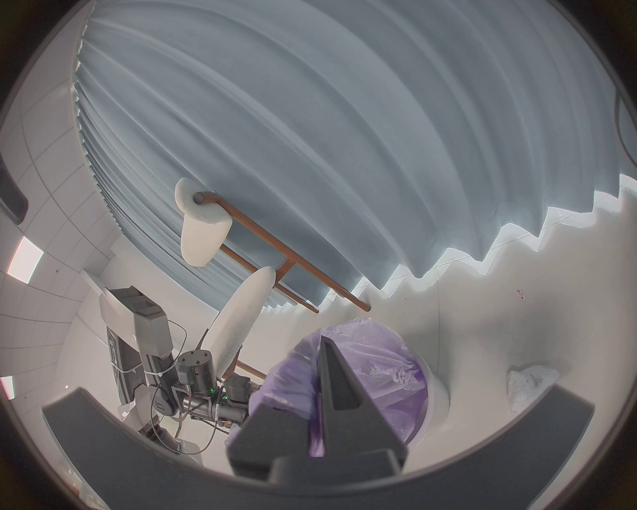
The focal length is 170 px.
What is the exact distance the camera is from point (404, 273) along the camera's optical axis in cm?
66.2

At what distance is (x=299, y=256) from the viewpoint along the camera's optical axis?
55.2cm

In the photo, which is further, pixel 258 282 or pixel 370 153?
pixel 258 282

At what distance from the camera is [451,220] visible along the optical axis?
0.404 meters

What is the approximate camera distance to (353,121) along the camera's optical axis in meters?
0.334

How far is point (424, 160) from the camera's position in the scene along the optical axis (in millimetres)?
314

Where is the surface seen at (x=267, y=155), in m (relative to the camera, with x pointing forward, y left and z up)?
(0.440, 0.143, 0.287)

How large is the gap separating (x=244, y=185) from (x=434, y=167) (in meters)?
0.594

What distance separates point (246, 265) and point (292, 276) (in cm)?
23.5

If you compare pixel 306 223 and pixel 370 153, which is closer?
pixel 370 153

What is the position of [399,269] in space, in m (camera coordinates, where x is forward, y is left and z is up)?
(0.686, -0.346, -0.058)

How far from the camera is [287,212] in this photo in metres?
0.650

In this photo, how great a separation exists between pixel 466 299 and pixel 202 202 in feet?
2.484

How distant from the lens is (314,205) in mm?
516

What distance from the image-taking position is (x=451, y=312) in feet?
1.368

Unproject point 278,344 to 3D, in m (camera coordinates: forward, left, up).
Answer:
(1.016, 0.248, -0.569)

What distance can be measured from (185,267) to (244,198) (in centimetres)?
161.4

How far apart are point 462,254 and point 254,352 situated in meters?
1.413

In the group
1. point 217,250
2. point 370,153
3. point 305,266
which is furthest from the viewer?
point 217,250

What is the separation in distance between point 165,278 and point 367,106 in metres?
4.075

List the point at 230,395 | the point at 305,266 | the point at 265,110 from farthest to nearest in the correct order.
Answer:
the point at 305,266
the point at 265,110
the point at 230,395

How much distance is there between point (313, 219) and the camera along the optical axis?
1.723ft

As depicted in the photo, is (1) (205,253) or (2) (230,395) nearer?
(2) (230,395)
